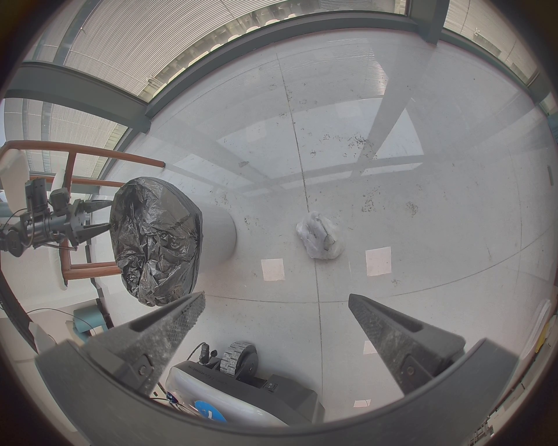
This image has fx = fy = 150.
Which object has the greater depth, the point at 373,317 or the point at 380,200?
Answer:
The point at 380,200, by depth.
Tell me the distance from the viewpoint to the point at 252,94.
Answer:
It's 40.3 cm away.
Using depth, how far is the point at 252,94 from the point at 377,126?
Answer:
Around 39.7 cm, point to point.
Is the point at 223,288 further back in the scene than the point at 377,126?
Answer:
yes
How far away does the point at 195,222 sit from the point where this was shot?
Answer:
The camera is 22.0 cm from the point at 195,222.
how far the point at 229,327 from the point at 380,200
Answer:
About 59.8 cm apart.
